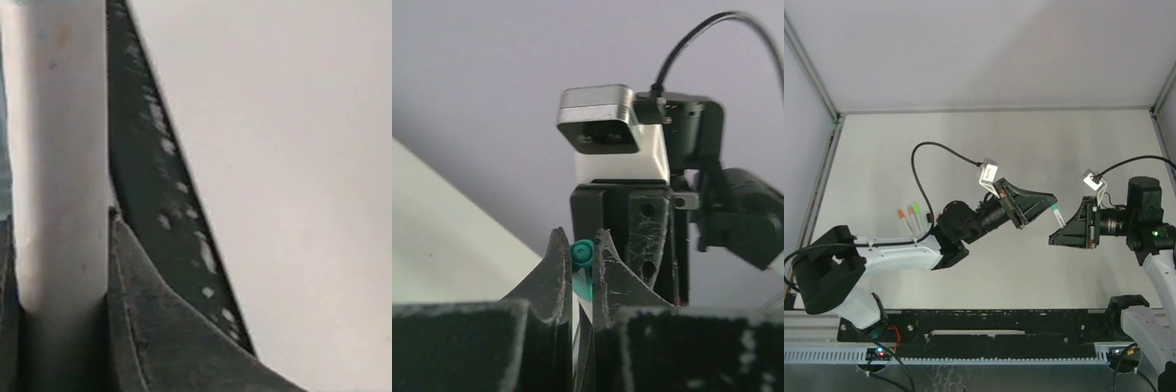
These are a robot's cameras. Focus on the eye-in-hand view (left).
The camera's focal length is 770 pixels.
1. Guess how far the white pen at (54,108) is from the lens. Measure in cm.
approximately 9 cm
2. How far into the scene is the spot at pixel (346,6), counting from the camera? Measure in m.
approximately 0.41 m
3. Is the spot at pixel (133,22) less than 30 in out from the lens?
yes
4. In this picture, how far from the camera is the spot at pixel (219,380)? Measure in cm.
approximately 8 cm
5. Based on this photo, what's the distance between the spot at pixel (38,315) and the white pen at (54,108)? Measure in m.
approximately 0.03 m
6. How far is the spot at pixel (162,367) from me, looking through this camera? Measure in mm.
approximately 81 mm
